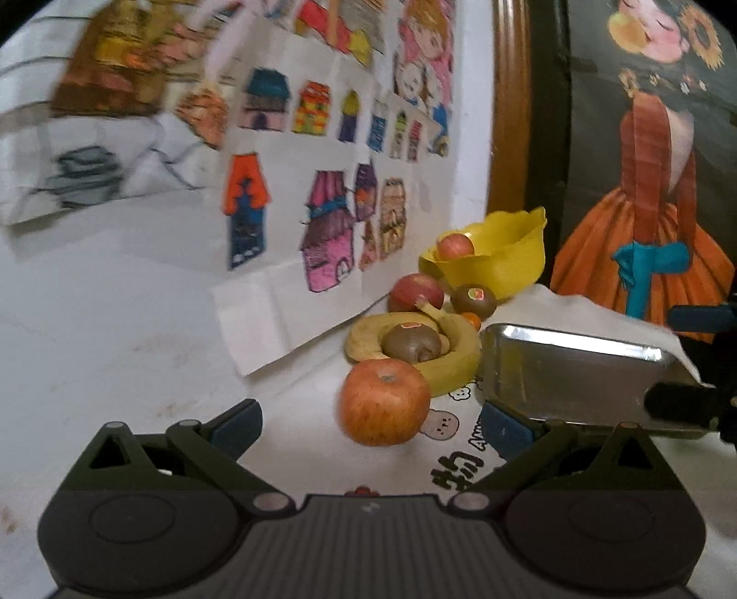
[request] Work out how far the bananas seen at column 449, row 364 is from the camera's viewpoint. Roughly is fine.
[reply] Roughly 31 centimetres from the viewpoint.
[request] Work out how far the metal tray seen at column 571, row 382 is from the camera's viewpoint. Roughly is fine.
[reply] Roughly 33 centimetres from the viewpoint.
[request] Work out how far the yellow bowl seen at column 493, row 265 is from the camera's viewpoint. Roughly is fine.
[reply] Roughly 46 centimetres from the viewpoint.
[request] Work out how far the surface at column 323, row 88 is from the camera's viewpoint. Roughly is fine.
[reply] Roughly 24 centimetres from the viewpoint.
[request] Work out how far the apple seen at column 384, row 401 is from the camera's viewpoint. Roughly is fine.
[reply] Roughly 22 centimetres from the viewpoint.
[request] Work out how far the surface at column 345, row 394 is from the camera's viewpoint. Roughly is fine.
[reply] Roughly 24 centimetres from the viewpoint.
